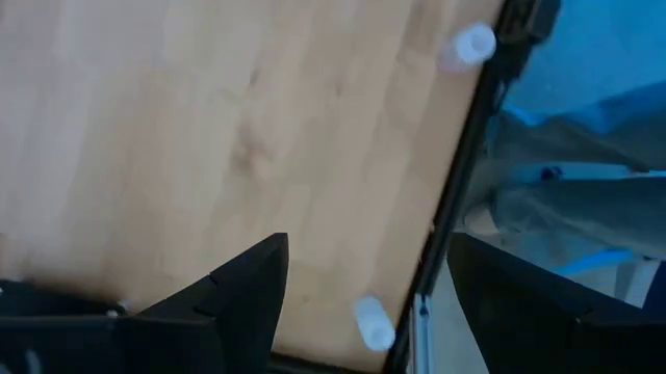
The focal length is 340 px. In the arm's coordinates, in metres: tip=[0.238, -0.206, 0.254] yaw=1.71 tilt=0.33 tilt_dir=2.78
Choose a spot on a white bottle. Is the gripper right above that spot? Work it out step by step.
White bottle: at (376, 326)
Spot straight below the gripper: (308, 193)
Offset right in the picture: about 0.062 m
Offset up in the picture: about -0.129 m
Picture right, in the arm's axes = (cos(yaw), sin(yaw)) = (cos(1.71), sin(1.71)) = (-0.139, 0.990)
Picture up, in the arm's axes = (-sin(yaw), cos(yaw)) = (-0.990, -0.139)
Move = offset right * picture right + offset up * picture up = 0.062 * (-0.139, 0.990) + (-0.129) * (-0.990, -0.139) = (0.119, 0.079) m
New position = tip + move = (0.238, -0.206) + (0.119, 0.079) = (0.357, -0.127) m
Distance to move = sqrt(0.119^2 + 0.079^2) = 0.143 m
Lined up (within 0.02 m)? 0.143 >= 0.02, so no
